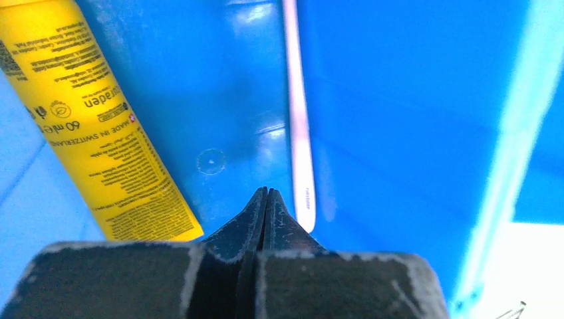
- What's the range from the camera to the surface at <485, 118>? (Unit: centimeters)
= 8.3
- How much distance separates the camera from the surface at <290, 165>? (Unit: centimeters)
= 18.7
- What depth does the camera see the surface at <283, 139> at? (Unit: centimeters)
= 17.8
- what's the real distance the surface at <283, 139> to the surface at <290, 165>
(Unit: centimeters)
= 1.9
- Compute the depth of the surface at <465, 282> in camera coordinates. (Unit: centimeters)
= 11.0
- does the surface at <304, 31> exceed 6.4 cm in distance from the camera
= yes
